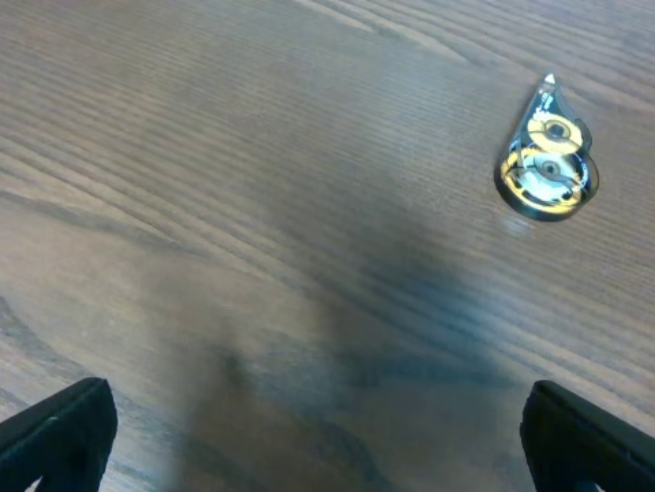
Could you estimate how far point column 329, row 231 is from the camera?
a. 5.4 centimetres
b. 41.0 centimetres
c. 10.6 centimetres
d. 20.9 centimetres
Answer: d
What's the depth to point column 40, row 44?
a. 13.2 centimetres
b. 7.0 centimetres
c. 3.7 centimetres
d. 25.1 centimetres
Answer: d
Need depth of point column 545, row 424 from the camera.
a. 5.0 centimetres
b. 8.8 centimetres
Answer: b
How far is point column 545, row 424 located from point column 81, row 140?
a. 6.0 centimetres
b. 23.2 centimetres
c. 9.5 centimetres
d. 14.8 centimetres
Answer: b
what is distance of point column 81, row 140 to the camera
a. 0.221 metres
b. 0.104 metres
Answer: a
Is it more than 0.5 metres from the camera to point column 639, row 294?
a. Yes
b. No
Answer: b
